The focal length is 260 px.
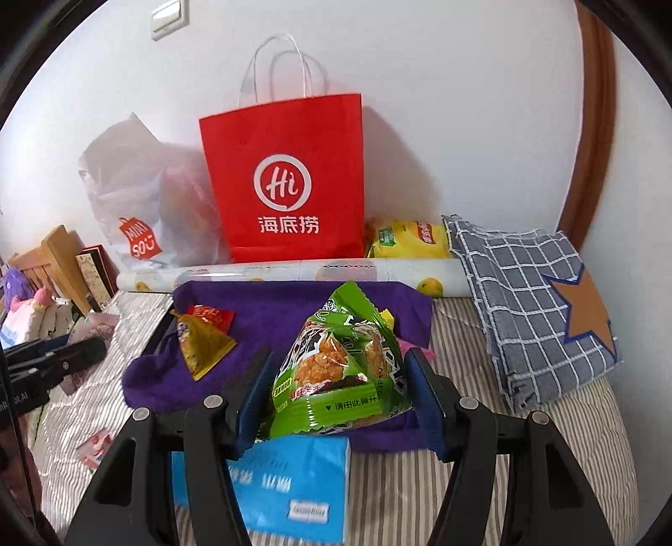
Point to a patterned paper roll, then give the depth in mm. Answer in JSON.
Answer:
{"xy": [293, 269], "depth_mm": 357}

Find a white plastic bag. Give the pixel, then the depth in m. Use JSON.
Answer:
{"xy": [139, 197], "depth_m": 0.294}

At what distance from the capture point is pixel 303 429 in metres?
0.071

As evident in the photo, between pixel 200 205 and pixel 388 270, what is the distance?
1.098ft

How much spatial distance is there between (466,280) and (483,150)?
23.9cm

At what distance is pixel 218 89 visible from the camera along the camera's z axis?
1.006 ft

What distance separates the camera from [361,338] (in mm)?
95

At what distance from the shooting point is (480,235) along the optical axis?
37.6 cm

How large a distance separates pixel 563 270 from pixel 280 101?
0.495m

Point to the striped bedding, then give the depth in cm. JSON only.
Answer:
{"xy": [399, 495], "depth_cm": 16.8}

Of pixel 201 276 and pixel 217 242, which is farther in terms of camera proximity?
pixel 217 242

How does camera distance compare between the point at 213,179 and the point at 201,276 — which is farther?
the point at 201,276

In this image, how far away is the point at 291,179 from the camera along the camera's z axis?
1.058ft

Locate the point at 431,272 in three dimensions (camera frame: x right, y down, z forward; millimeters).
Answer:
(127, -19, 350)

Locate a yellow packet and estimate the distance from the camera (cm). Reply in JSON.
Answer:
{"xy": [407, 239], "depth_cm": 40.7}

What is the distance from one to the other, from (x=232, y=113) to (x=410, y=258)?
0.327 meters

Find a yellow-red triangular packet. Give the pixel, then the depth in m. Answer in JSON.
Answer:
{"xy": [201, 340], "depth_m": 0.263}

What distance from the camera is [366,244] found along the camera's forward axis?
40.4 centimetres

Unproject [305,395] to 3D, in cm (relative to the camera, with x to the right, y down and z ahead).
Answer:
(-1.2, 3.5, 7.7)

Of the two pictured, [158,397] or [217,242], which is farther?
[217,242]

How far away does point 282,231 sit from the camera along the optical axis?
37.7 cm

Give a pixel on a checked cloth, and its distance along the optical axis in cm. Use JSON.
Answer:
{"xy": [534, 294], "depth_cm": 30.5}

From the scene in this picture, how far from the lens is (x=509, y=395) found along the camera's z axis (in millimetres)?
221
